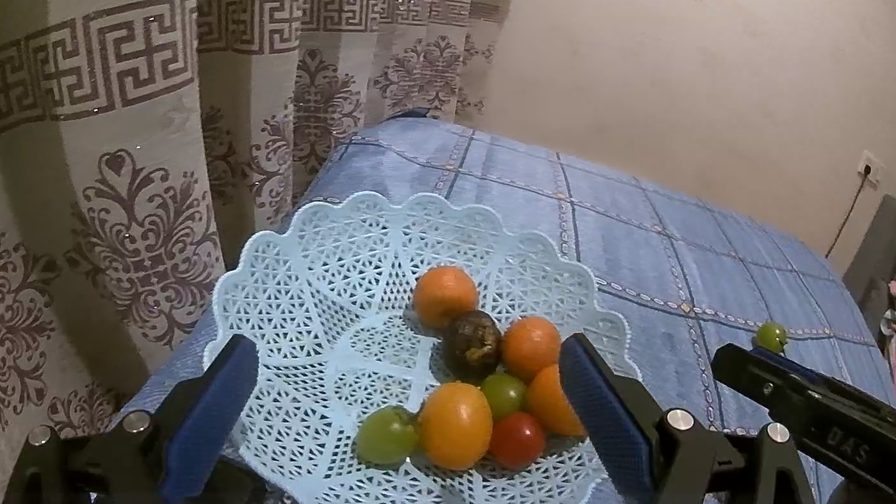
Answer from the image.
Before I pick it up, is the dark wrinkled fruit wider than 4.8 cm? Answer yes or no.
no
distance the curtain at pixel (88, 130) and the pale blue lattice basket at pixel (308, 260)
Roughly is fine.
15 cm
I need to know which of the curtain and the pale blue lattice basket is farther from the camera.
the pale blue lattice basket
